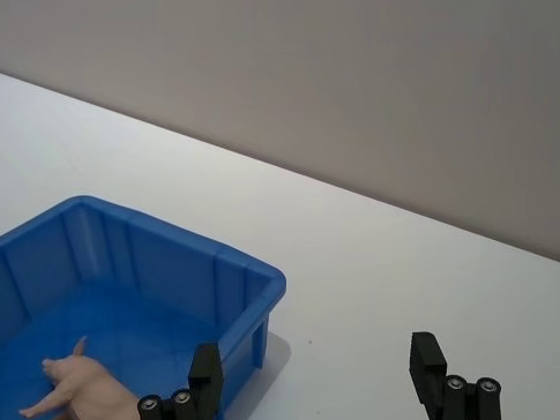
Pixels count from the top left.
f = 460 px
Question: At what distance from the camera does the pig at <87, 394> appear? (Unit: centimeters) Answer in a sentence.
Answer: The z-distance from the camera to the pig at <87, 394> is 24.5 cm.

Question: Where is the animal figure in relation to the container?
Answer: The toy pig is inside the blue bin.

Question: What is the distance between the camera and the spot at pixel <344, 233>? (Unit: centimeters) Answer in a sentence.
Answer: Looking through the camera, the spot at pixel <344, 233> is about 44.2 cm away.

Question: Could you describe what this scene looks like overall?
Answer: A blue plastic bin sits on a white surface, with a pinkish toy pig inside it. Two black gripper fingers reach in from the bottom edge, and a plain greyish wall runs along the back.

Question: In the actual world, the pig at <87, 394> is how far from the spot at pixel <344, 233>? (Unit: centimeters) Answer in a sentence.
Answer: Between the pig at <87, 394> and the spot at pixel <344, 233>, the distance is 27.0 cm.

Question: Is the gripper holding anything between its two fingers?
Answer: No, nothing is between them.

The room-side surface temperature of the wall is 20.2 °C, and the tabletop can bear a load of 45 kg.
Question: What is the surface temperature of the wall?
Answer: 20.2 °C

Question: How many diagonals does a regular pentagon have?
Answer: Five

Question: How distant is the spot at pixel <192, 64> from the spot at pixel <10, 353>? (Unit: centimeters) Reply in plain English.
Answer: Straight-line distance, the spot at pixel <10, 353> to the spot at pixel <192, 64>: 38.4 cm.

